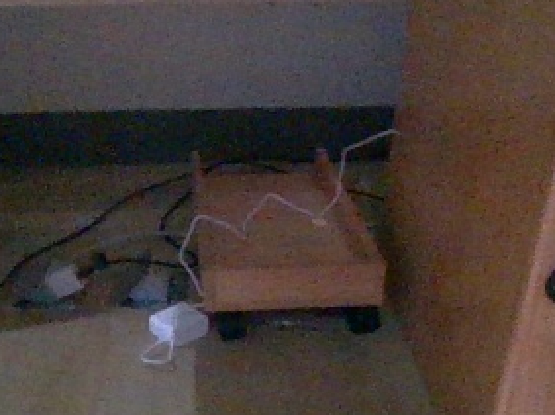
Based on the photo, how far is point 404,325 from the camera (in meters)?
1.086

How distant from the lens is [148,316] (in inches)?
45.40

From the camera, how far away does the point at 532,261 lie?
2.288ft

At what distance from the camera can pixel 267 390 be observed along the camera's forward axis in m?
1.000

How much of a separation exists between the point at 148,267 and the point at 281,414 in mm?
430

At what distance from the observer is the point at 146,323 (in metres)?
1.136

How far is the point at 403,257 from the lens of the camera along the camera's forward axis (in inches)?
43.20

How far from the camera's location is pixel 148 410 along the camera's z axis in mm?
953

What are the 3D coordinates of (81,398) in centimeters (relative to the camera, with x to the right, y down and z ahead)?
(-25.1, 24.4, 96.6)

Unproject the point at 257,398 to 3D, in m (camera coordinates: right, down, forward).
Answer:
(-0.025, 0.246, 0.985)

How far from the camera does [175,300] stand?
121.1cm

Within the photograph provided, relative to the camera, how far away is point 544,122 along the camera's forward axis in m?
0.686

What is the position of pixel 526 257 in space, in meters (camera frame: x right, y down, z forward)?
(0.218, 0.045, 0.705)

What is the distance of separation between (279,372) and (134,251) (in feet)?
1.373
